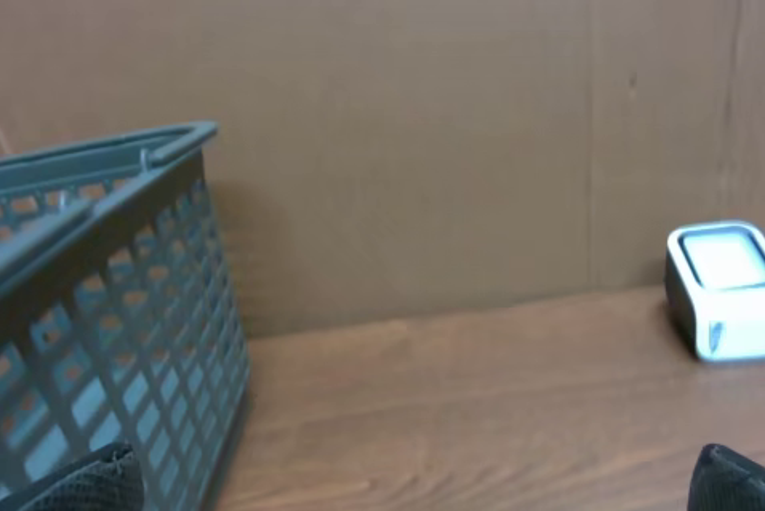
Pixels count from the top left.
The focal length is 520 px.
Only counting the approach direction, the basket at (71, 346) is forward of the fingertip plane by 14.2 cm.
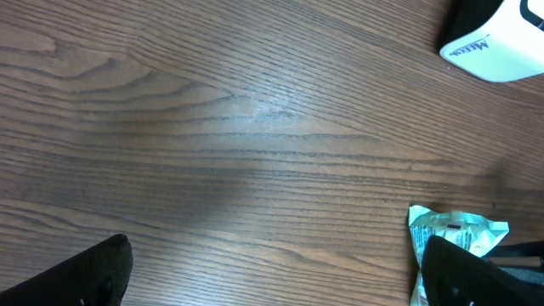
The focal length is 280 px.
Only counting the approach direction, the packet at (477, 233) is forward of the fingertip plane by 12.8 cm.
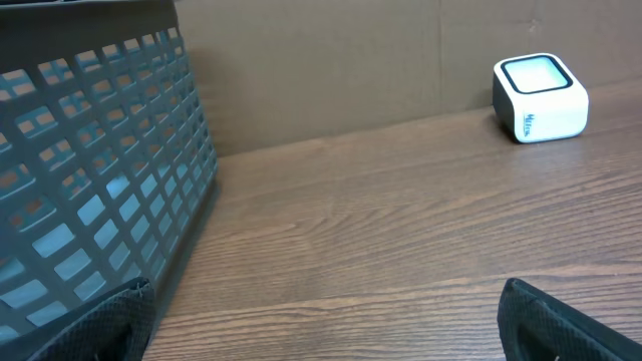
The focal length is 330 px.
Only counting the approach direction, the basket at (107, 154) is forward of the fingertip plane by 17.6 cm.
